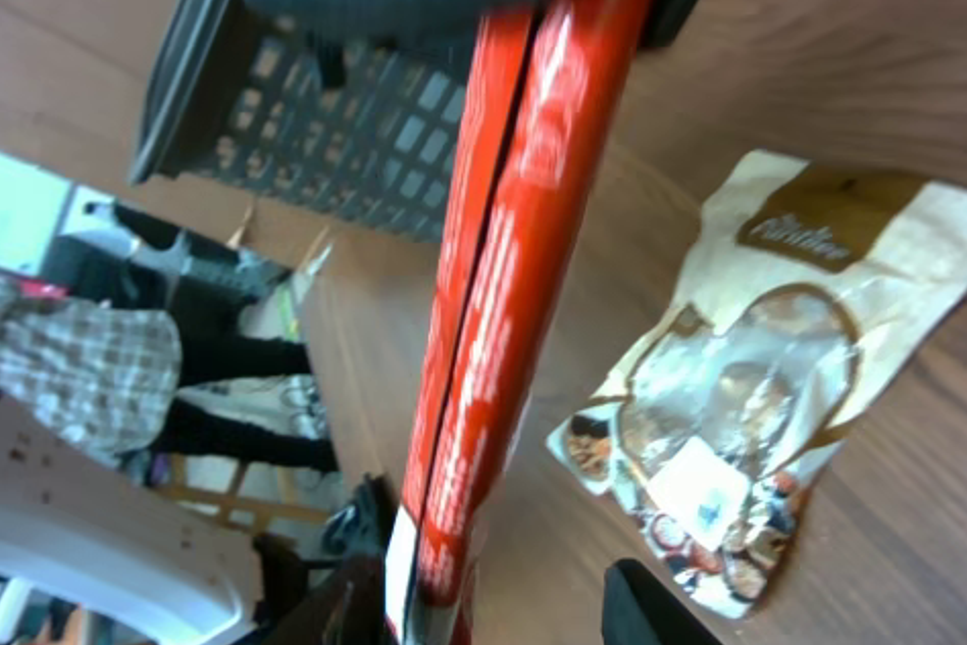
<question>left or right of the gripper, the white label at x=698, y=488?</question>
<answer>right</answer>
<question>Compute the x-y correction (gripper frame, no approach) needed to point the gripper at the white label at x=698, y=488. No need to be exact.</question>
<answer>right: 10 cm, down: 13 cm</answer>
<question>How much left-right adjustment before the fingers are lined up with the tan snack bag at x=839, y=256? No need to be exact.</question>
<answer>right: 16 cm</answer>
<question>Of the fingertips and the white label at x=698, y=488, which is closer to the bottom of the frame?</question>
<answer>the fingertips</answer>
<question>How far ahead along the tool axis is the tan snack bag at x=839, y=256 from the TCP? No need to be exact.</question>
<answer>about 23 cm</answer>
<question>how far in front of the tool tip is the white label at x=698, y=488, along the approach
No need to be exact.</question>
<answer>about 20 cm</answer>
